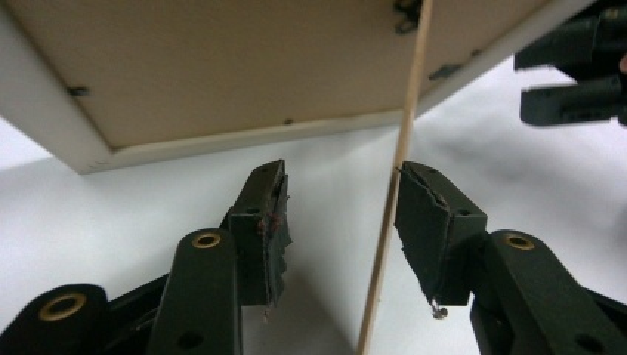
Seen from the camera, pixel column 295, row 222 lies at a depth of 8 in.
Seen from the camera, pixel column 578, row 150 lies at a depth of 12 in.
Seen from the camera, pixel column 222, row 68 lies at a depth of 6 in.
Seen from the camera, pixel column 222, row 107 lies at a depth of 7 in.
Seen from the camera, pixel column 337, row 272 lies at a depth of 7 in.
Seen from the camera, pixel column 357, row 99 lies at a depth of 8 in.
